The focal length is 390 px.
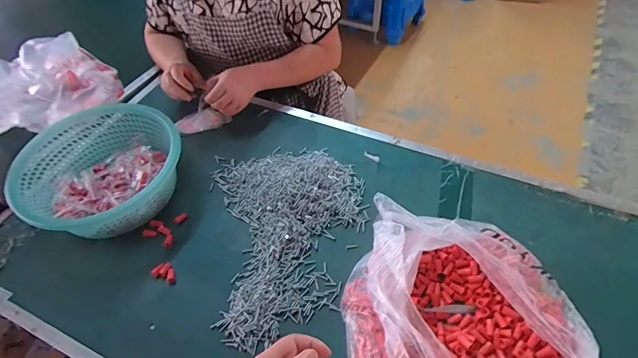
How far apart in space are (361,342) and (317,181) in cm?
29.4

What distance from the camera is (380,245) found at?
56.7 centimetres

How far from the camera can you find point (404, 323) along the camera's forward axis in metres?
0.505

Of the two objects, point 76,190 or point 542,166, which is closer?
point 76,190

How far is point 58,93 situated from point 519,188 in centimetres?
93.4

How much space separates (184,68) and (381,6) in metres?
1.733

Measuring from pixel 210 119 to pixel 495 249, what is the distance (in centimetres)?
61.8

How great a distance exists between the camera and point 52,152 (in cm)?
73.7

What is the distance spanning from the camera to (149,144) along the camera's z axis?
794mm

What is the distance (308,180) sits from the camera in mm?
716

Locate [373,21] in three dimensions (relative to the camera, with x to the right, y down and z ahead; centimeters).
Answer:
(32.6, -93.9, 231.3)

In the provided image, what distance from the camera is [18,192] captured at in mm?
670

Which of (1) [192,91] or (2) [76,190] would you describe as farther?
(1) [192,91]

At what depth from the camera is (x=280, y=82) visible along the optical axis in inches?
33.79

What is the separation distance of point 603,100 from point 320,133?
6.320ft

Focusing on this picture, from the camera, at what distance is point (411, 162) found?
0.781m

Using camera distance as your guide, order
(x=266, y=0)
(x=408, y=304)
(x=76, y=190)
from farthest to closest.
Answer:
(x=266, y=0) > (x=76, y=190) > (x=408, y=304)

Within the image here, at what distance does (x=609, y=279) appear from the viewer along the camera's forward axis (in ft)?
1.968

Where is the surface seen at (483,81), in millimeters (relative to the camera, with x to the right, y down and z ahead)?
(916, -545, 2155)

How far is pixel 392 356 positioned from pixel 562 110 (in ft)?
6.437

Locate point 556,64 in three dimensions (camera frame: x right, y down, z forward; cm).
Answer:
(138.8, -66.8, 225.9)

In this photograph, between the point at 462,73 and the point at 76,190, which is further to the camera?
the point at 462,73

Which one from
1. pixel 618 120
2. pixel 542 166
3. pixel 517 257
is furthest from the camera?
pixel 618 120
